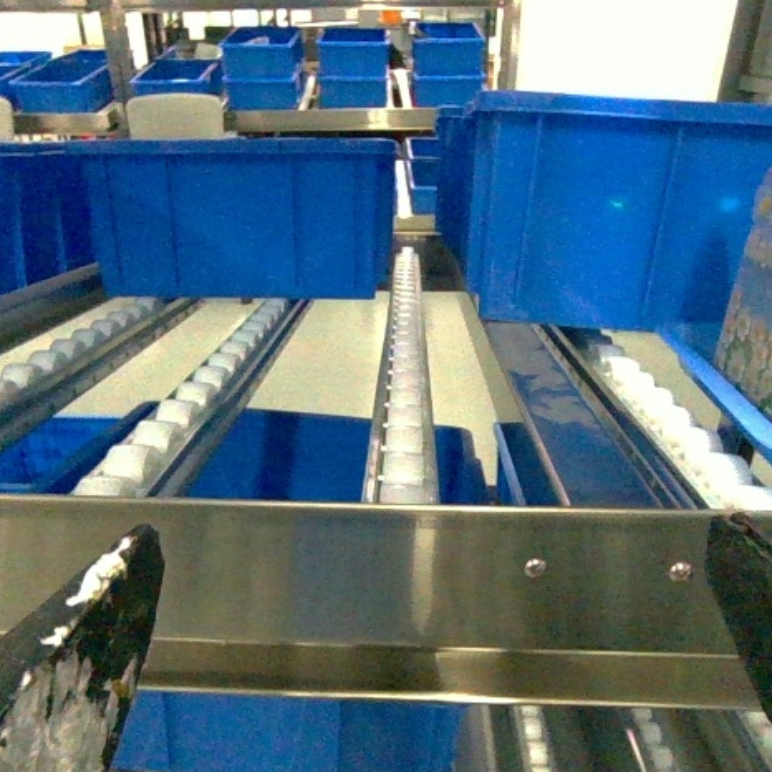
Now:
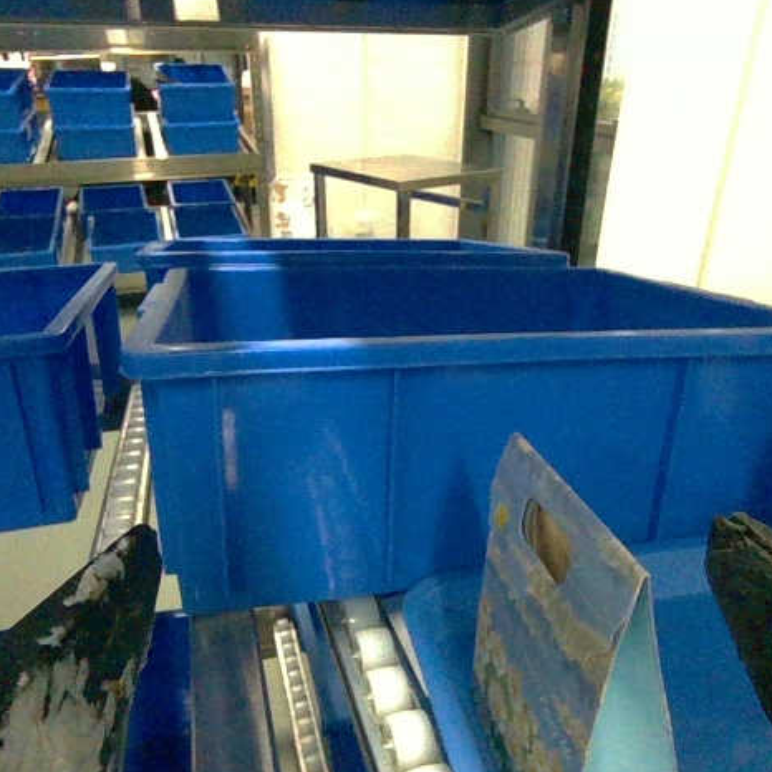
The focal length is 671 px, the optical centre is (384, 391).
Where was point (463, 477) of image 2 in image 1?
[719, 234]
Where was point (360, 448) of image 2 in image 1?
[639, 193]
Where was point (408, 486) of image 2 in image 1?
[672, 234]
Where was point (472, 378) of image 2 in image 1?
[743, 143]
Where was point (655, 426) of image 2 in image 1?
out of view
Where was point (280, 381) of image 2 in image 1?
[589, 126]
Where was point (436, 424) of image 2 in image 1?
[705, 181]
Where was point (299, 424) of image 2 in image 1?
[596, 165]
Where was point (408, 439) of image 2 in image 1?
[679, 191]
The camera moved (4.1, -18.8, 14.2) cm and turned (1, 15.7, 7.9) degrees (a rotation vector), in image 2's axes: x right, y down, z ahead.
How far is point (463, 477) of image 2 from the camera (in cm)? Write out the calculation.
Same point in image 1: (719, 234)
Lens distortion: small
Corrected for the turn = (719, 234) rotated by (-1, -15.7, -7.9) degrees = (491, 231)
Parallax in y = 231 − 477 = -246 px
Pixels from centre = 231 − 391 = -160 px
Depth = (focal length × move down − pixels from centre × move ahead) ÷ parallax = (671 × (-18.8) − (-160) × 14.2) ÷ (-246) = (-12614.8 − (-2272)) ÷ (-246) = -10342.8 ÷ (-246) = 42.0 cm
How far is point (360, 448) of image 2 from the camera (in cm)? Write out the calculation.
Same point in image 1: (639, 193)
Lens distortion: small
Corrected for the turn = (639, 193) rotated by (-1, -15.7, -7.9) degrees = (417, 198)
Parallax in y = 198 − 448 = -250 px
Pixels from centre = 198 − 391 = -193 px
Depth = (focal length × move down − pixels from centre × move ahead) ÷ parallax = (671 × (-18.8) − (-193) × 14.2) ÷ (-250) = (-12614.8 − (-2740.6)) ÷ (-250) = -9874.2 ÷ (-250) = 39.5 cm
